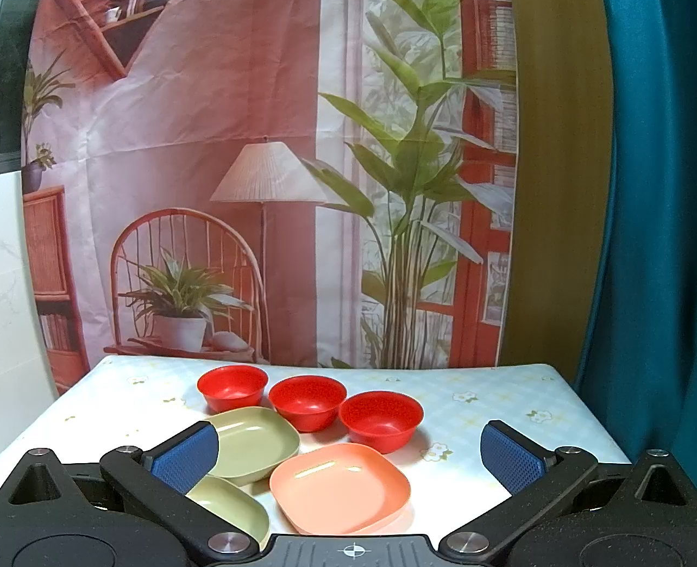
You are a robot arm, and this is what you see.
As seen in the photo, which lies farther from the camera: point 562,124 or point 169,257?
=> Point 169,257
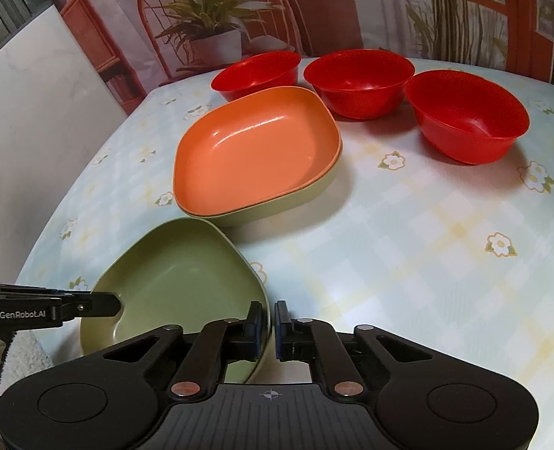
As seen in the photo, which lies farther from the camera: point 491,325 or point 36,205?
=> Point 36,205
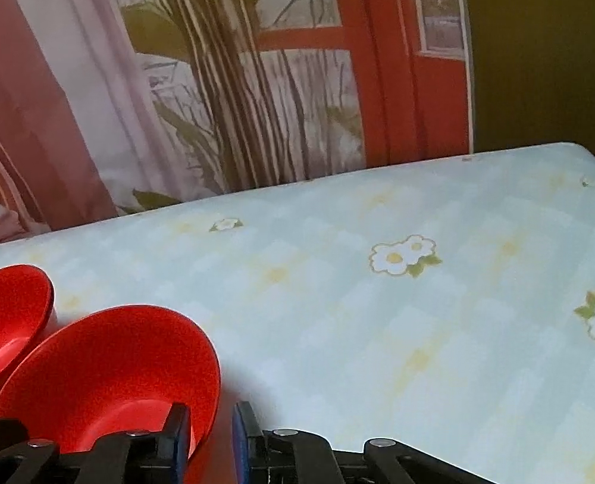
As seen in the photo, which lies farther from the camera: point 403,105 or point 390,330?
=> Point 403,105
